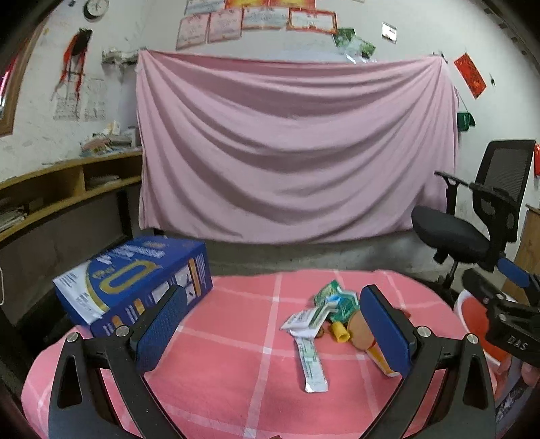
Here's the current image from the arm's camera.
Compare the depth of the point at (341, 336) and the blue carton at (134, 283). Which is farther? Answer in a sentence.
The more distant is the point at (341, 336).
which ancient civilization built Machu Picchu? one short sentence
The Inca built Machu Picchu in the 15th century.
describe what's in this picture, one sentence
A black gripper reaches over a pink-covered table holding a blue box and a small pile of items, with a pink cloth hung on the wall behind and a black office chair to the right.
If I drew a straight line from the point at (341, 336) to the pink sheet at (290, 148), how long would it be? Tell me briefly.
86.4 cm or so.
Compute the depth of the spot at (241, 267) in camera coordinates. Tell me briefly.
Somewhere near 123.9 cm.
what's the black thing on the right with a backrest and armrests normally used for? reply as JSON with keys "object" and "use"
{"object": "office chair", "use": "sitting at a desk or table"}
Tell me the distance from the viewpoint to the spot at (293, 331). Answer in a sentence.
Its depth is about 21.9 cm.
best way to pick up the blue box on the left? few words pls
Grip opposite sides, don't crush it
